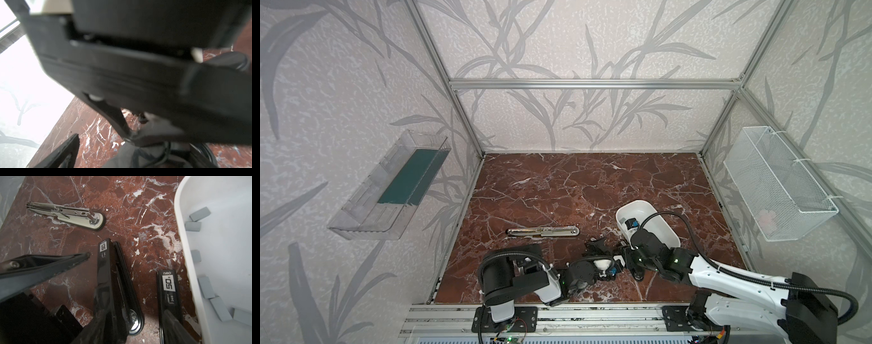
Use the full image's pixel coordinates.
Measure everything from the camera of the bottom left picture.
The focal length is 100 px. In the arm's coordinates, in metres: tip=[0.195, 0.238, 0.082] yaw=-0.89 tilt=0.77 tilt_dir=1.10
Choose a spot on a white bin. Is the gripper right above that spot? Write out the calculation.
White bin: pixel (186, 255)
Where the gripper would land: (148, 301)
Gap right in the image ≈ 0.054 m
Gap up in the image ≈ 0.052 m
Image right, in the arm's axes = (cos(yaw), sin(yaw)) = (cos(-0.89), sin(-0.89)) = (0.629, -0.777)
Image up, in the arm's axes = (-sin(yaw), cos(yaw)) = (0.777, 0.629)
Move = gap right × image right + gap up × image up = 0.054 × (0.629, -0.777) + 0.052 × (0.777, 0.629) = (0.074, -0.009) m
Target = tip + move = (0.195, 0.238) + (0.074, -0.009) = (0.269, 0.229) m
Length of the move = √(0.074² + (-0.009)²) = 0.075 m
Lined up (within 0.02 m)? 0.075 ≥ 0.02, so no
